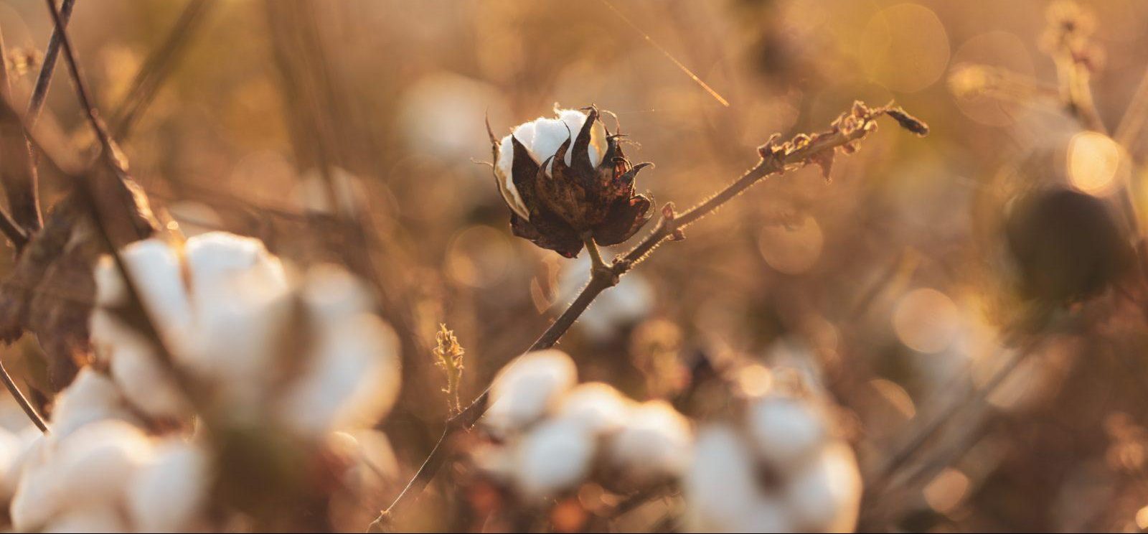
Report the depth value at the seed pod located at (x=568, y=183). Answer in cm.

41.6 cm

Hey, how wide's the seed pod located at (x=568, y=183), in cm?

3.8 cm

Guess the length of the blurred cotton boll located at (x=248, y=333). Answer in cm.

7.7 cm

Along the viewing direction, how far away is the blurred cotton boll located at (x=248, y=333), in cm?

35.2 cm

